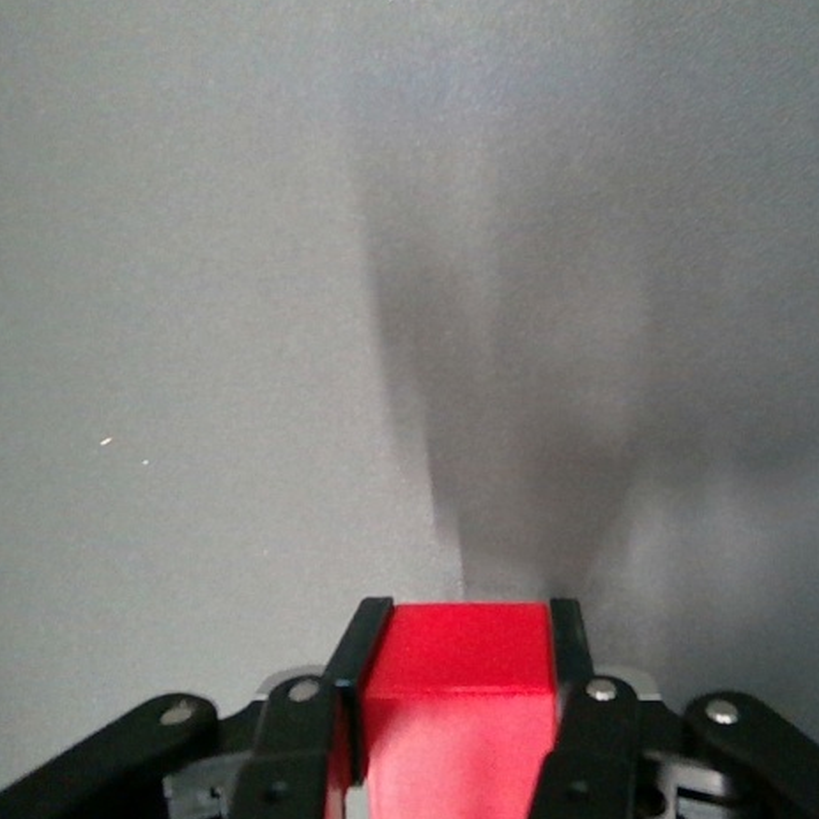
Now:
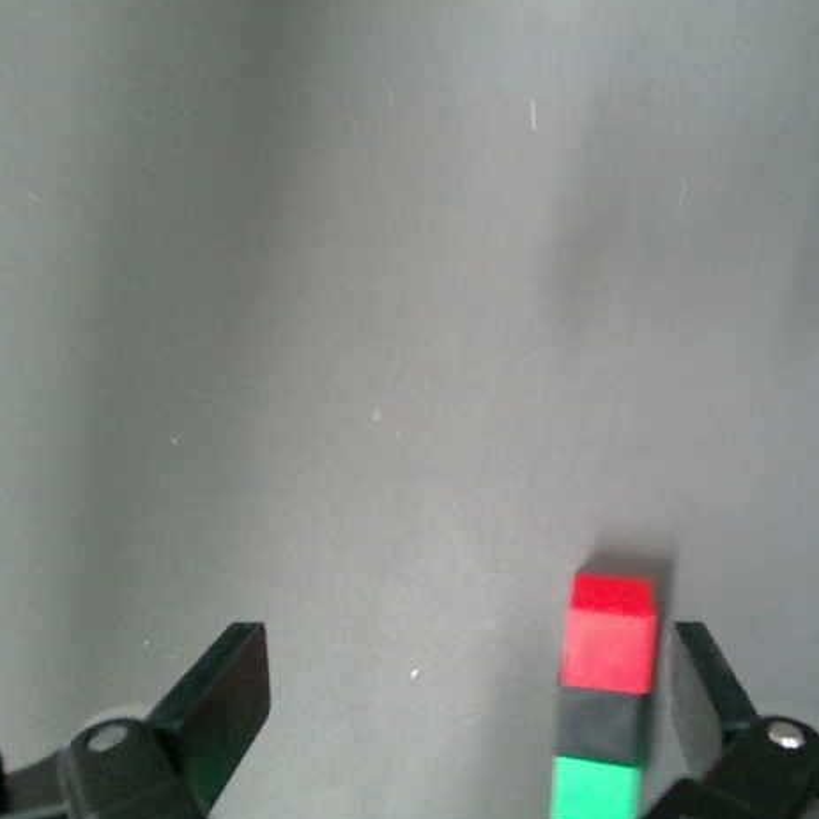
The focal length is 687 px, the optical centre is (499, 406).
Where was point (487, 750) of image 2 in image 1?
out of view
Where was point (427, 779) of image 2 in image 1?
out of view
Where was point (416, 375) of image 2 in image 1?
[135, 350]
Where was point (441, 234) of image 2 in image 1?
[91, 95]
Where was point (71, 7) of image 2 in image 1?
out of view
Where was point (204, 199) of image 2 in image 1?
out of view
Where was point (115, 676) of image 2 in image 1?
out of view
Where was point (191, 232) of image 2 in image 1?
out of view
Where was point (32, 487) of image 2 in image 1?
out of view
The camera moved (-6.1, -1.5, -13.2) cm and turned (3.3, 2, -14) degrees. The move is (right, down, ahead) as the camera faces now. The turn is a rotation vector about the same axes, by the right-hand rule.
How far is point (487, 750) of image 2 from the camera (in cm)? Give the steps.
Same point in image 1: out of view, so can't triangulate
Depth by eye ≈ 33.3 cm
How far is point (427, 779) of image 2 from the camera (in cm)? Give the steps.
Same point in image 1: out of view, so can't triangulate
Depth by eye ≈ 34.0 cm
